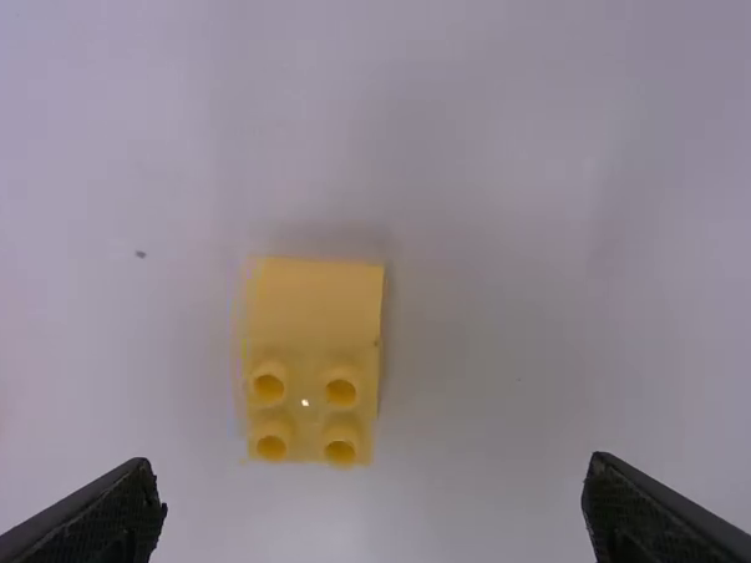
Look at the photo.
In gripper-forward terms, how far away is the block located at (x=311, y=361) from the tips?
Around 2.2cm.
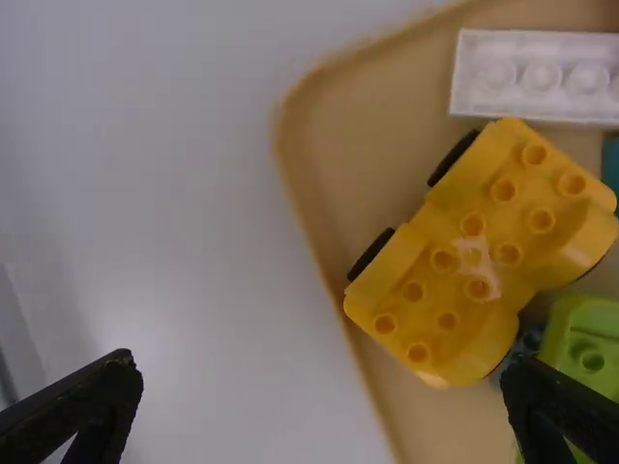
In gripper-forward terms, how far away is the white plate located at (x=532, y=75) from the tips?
Around 8.7cm.
